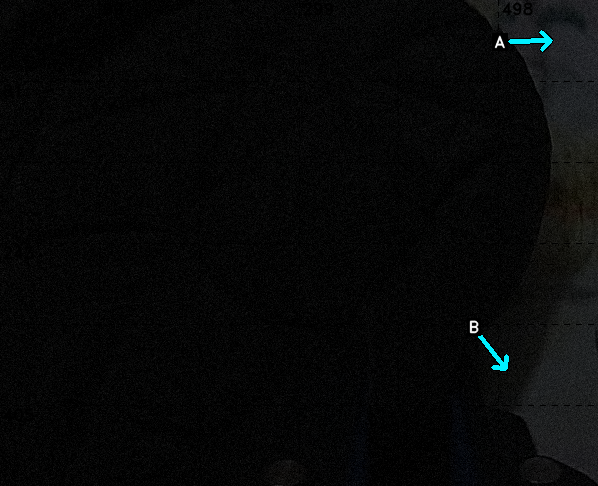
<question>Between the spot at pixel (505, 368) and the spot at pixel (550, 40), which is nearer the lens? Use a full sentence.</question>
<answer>Of the spot at pixel (550, 40) and the spot at pixel (505, 368), nearest the camera position is the spot at pixel (505, 368).</answer>
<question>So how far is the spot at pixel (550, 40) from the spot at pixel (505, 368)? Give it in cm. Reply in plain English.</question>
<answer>Straight-line distance, the spot at pixel (550, 40) to the spot at pixel (505, 368): 16.9 cm.</answer>
